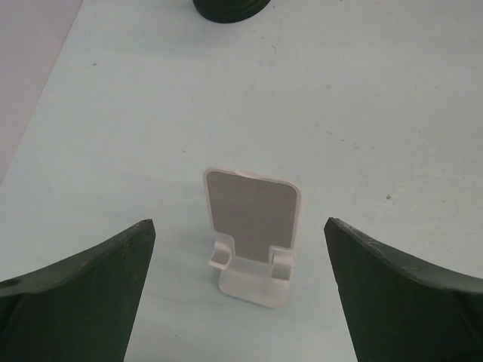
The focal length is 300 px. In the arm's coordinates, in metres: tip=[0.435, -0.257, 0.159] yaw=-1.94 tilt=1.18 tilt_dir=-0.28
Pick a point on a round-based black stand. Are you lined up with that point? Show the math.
Round-based black stand: pixel (223, 11)
Where the gripper would land if lowered vertically: (263, 234)
Error right in the picture: about -0.051 m
Error up in the picture: about 0.282 m
Picture right, in the arm's axes = (cos(yaw), sin(yaw)) = (cos(-1.94), sin(-1.94)) = (-0.361, -0.933)
Picture up, in the arm's axes = (-sin(yaw), cos(yaw)) = (0.933, -0.361)
Move = error right * picture right + error up * picture up = -0.051 * (-0.361, -0.933) + 0.282 * (0.933, -0.361) = (0.282, -0.054) m
Goal = tip + move = (0.435, -0.257) + (0.282, -0.054) = (0.717, -0.311) m
Length of the move = sqrt(0.282^2 + (-0.054)^2) = 0.287 m
Lined up (within 0.02 m)? 0.287 >= 0.02, so no
